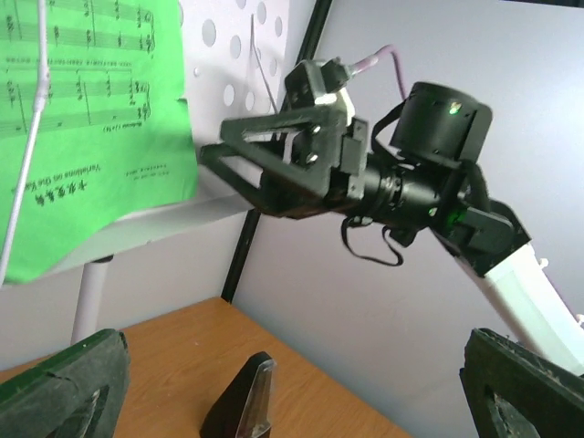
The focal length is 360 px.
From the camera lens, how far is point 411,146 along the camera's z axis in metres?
0.297

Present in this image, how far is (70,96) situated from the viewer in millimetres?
198

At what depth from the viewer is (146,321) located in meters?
0.888

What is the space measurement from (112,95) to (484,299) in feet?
2.618

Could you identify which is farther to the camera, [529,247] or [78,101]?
[529,247]

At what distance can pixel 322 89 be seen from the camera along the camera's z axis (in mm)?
284

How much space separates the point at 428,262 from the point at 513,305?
1.599 ft

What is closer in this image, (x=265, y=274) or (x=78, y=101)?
(x=78, y=101)

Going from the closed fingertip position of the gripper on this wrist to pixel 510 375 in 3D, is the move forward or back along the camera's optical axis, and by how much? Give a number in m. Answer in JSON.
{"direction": "back", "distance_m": 0.022}

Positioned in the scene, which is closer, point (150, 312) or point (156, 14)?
point (156, 14)

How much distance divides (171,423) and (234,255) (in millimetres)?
522

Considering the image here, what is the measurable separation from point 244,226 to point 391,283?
45.4cm

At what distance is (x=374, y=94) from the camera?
82.9 centimetres

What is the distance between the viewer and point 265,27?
390 mm

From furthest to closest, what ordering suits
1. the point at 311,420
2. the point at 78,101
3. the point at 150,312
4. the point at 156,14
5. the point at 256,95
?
the point at 150,312 > the point at 311,420 > the point at 256,95 > the point at 156,14 > the point at 78,101

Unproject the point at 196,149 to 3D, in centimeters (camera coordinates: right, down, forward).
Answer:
(-8.5, -6.5, 32.9)

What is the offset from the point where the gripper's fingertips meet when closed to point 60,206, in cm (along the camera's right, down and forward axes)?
(-12.5, -4.2, 9.7)

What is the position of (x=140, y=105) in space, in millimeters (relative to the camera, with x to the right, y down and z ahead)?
(-103, -79, 245)

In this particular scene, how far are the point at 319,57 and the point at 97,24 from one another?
789 millimetres

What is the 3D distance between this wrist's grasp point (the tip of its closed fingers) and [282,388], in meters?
0.818

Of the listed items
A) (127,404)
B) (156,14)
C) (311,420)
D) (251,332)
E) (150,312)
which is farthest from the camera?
(251,332)

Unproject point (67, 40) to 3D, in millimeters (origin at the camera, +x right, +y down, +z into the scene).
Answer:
(-119, -97, 190)

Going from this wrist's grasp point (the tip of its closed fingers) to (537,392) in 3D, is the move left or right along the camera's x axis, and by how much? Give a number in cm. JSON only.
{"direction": "right", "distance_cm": 4.5}

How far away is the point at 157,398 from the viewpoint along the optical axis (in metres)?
0.693

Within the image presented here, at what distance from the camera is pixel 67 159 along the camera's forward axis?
0.200 m

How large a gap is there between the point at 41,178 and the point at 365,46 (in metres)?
0.819

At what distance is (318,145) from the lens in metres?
0.242
